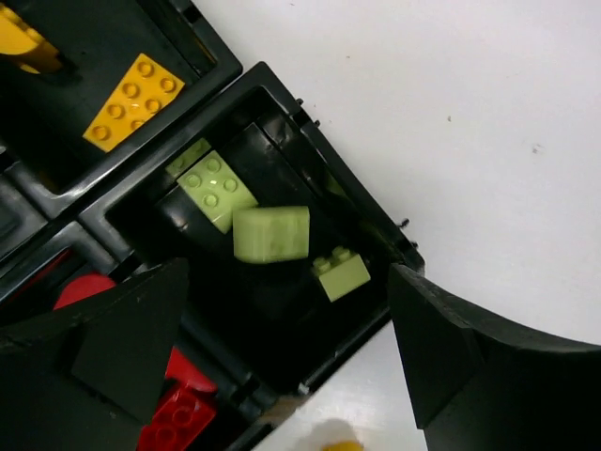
How far do I need to slide sideways to line up with the yellow lego at (146, 88), in cm? Digits only. Positive means right.

-9.2

how far forward along the gripper's pointing direction is the yellow lego at (146, 88) relative to the finger tips
(in cm) Digits only.

13.1

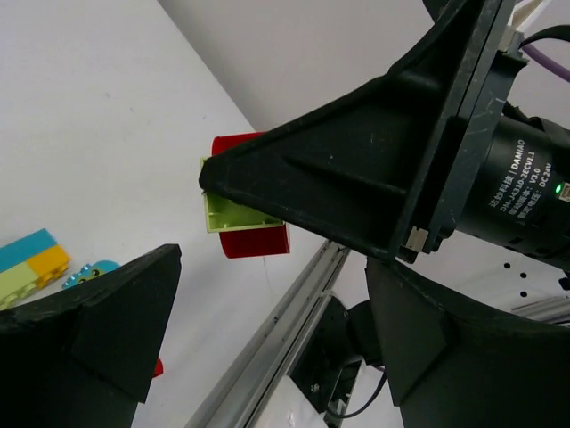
How far do I need to slide sideways to line up with the lego at (50, 263), in cm? Digits only. Use signs: + is right.

-20.8

how far forward along the gripper's pointing direction is the lego at (50, 263) relative to the finger tips
(in cm) Digits only.

8.3

